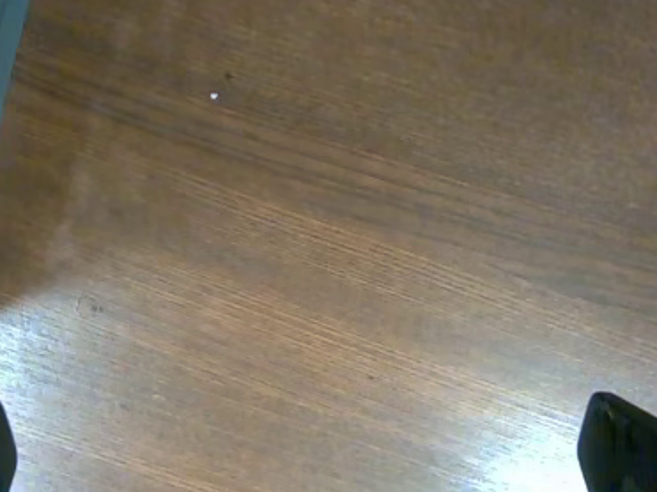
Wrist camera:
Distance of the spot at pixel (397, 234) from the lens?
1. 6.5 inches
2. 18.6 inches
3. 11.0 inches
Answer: 3.
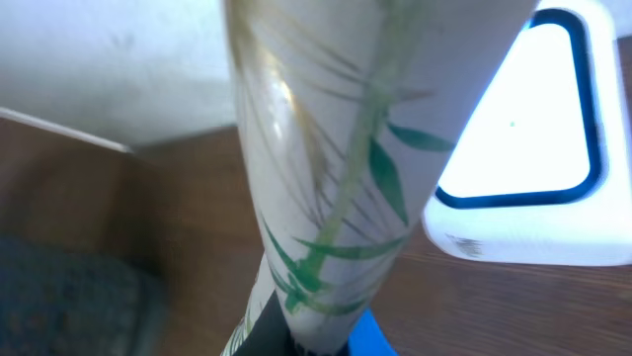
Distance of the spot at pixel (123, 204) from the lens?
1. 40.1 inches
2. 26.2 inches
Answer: 2.
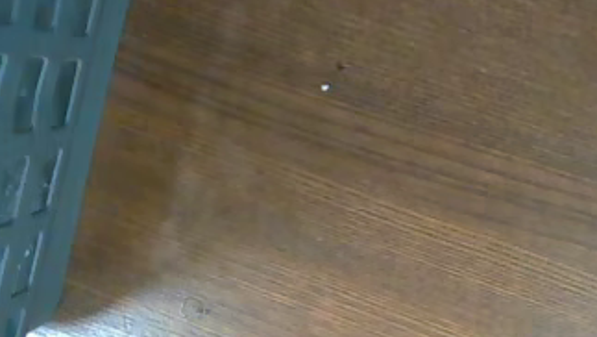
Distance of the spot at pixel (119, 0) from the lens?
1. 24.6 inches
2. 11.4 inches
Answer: 2.
